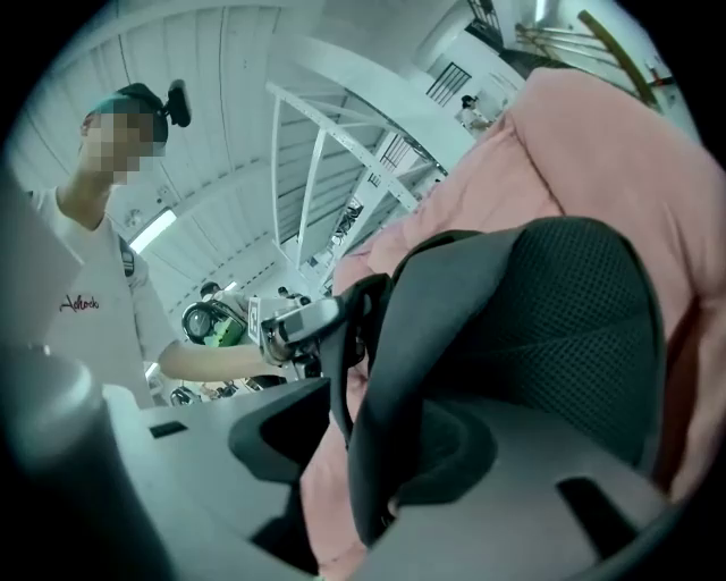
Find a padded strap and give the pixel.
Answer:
(415, 330)

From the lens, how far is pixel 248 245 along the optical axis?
321.2cm

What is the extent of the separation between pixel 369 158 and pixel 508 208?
2.202ft

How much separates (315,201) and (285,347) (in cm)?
126.7

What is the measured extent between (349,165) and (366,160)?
0.601m

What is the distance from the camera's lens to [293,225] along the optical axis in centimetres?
202.9

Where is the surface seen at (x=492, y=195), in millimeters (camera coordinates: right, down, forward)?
(175, -132, 184)

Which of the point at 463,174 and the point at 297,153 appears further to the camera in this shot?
the point at 297,153

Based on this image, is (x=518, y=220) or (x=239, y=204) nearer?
(x=518, y=220)

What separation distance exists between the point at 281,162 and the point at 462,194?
1425 mm

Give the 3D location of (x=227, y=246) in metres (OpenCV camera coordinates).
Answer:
(-2.589, -0.844, 2.658)

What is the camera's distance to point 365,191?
16.532 feet

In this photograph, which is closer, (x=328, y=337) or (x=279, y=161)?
(x=328, y=337)

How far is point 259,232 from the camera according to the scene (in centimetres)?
316.2

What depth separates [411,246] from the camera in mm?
303

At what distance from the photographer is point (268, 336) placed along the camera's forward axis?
0.669ft

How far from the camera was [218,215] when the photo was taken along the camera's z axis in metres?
1.961

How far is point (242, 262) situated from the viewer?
3416 millimetres
